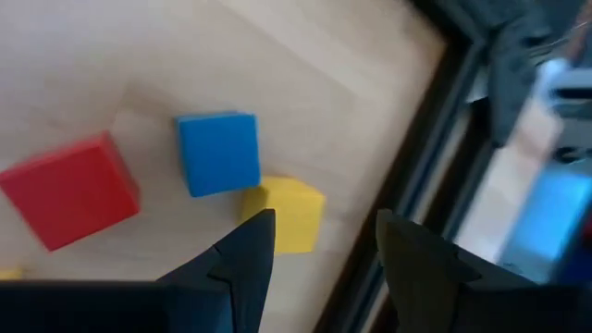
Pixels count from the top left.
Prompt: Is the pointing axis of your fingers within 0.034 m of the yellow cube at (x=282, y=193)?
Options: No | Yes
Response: Yes

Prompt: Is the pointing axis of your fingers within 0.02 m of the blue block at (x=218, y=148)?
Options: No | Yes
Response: No

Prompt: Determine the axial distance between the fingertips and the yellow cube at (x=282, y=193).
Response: 2.5 cm

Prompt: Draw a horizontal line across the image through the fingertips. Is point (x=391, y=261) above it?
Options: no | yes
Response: no

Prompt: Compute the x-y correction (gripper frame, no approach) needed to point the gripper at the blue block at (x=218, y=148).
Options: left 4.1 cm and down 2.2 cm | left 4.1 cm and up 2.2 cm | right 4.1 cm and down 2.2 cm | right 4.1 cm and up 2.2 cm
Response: left 4.1 cm and up 2.2 cm

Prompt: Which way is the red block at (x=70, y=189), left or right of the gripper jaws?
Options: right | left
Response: left

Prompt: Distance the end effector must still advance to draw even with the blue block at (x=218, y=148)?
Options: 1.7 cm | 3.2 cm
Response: 1.7 cm

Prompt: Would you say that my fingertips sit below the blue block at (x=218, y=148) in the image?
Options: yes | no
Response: yes

